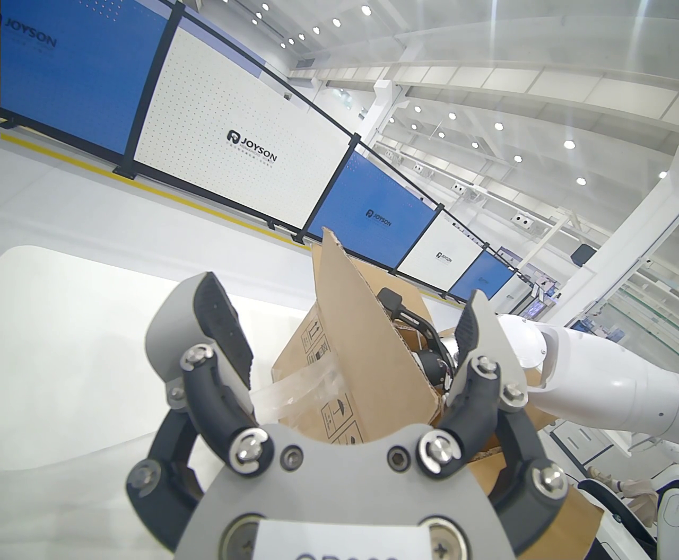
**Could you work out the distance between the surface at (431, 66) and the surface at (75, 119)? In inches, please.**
391.9 inches

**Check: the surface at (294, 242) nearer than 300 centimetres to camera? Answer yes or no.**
yes

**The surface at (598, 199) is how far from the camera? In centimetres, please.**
702.3 centimetres

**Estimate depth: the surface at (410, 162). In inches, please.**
358.7 inches

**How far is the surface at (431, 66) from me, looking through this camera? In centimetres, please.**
798.7 centimetres

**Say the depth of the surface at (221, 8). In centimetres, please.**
710.5 centimetres

